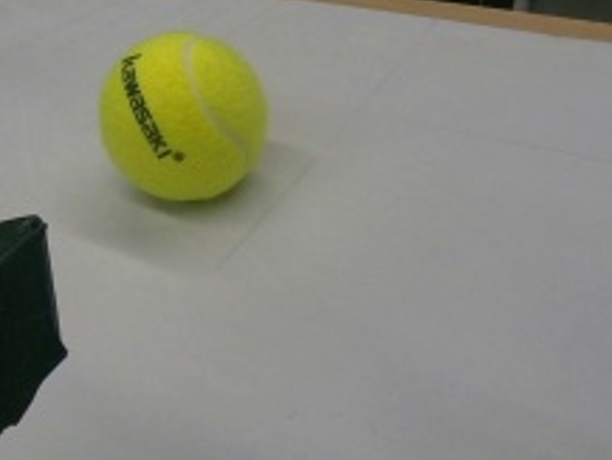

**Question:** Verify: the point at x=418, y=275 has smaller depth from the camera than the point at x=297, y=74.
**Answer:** Yes.

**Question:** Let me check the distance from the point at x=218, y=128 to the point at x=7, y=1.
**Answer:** Between the point at x=218, y=128 and the point at x=7, y=1, the distance is 13.7 inches.

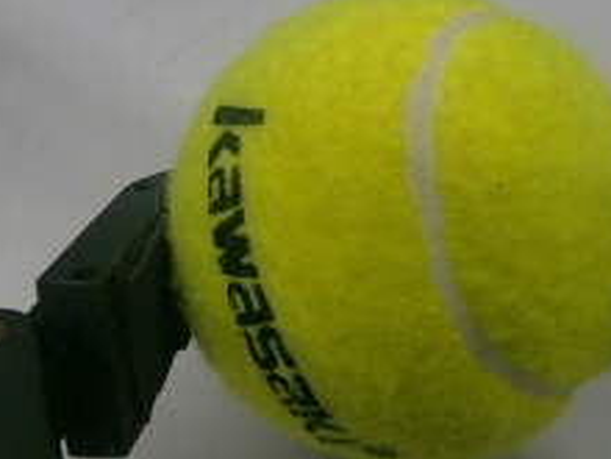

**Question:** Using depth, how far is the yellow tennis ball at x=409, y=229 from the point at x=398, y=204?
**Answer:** The vector from the yellow tennis ball at x=409, y=229 to the point at x=398, y=204 has a length of 0.1 inches.

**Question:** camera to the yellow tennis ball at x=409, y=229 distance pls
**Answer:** The distance from the camera to the yellow tennis ball at x=409, y=229 is 2.0 inches.

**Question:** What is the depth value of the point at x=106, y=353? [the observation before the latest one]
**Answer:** The z-distance from the camera to the point at x=106, y=353 is 7.6 inches.

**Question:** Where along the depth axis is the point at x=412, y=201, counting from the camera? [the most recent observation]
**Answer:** Relative to the camera, the point at x=412, y=201 sits at a depth of 2.0 inches.

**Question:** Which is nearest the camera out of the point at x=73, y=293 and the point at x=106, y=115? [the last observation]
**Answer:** For the point at x=73, y=293 versus the point at x=106, y=115, closer to the camera is the point at x=73, y=293.

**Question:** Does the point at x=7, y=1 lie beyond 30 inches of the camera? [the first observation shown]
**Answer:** No.

